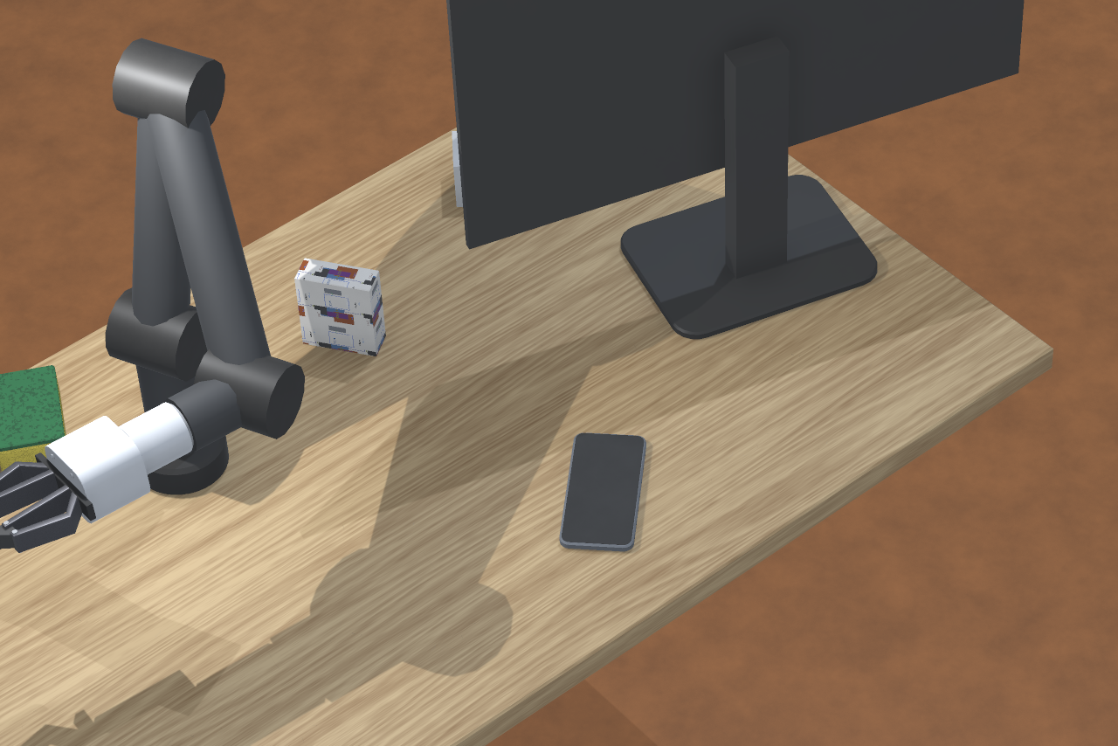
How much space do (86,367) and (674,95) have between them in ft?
2.08

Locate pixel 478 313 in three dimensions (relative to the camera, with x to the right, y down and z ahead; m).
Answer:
(-0.079, -0.059, 3.288)

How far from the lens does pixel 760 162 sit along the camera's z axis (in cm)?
319.8

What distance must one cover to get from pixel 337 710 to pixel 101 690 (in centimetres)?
21.3

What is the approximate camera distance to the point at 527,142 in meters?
3.09

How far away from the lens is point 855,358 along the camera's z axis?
3.22 m

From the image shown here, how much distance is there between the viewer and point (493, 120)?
10.035ft

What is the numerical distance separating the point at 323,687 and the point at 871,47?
810 millimetres

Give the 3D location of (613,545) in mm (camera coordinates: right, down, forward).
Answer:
(50, 157, 3056)

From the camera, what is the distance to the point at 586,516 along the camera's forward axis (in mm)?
3082

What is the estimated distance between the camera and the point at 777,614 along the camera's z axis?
4080 millimetres

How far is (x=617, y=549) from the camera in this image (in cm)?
305.8

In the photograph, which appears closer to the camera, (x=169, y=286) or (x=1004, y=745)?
(x=169, y=286)

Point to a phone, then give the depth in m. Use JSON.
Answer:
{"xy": [603, 492], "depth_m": 3.103}

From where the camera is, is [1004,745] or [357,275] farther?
[1004,745]

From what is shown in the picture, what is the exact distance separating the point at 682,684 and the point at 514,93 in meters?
1.16

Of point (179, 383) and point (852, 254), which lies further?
point (852, 254)

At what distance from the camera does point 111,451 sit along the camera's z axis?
282.3 centimetres
